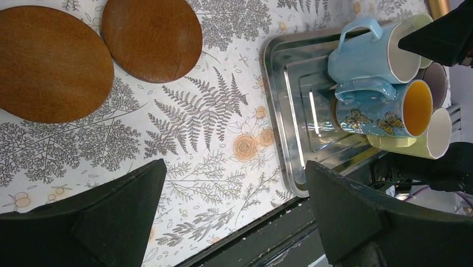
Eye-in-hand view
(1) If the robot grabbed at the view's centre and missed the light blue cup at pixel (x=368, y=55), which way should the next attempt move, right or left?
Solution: right
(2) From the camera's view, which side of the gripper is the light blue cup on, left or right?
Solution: right
